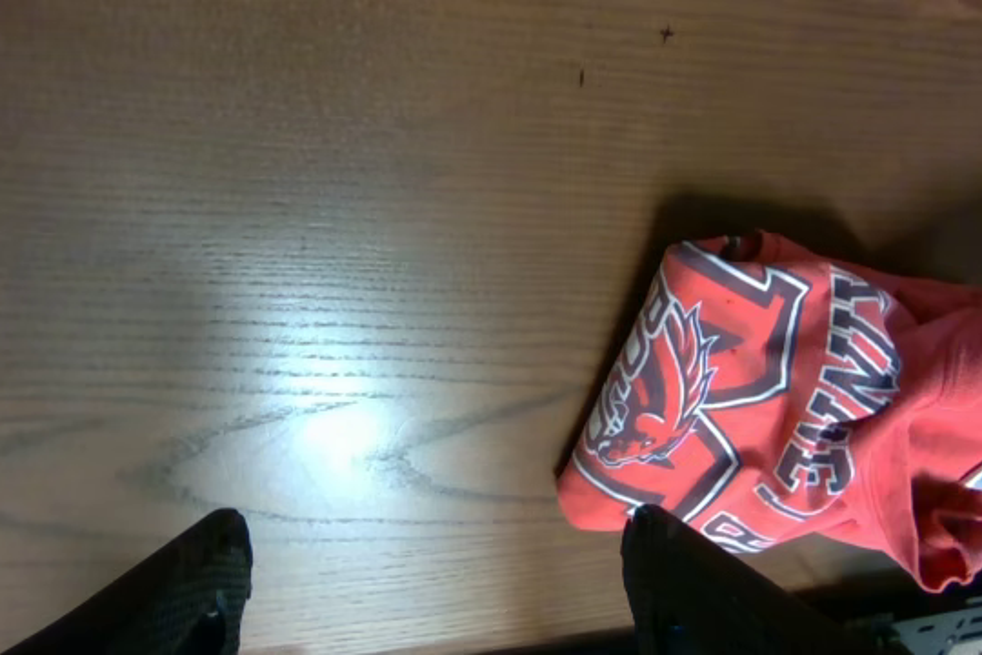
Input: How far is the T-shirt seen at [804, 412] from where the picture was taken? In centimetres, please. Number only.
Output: 25.7
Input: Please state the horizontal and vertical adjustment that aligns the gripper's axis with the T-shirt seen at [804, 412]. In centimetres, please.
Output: 16.1 to the right, then 7.4 down
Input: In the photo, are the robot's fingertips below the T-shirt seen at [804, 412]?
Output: yes
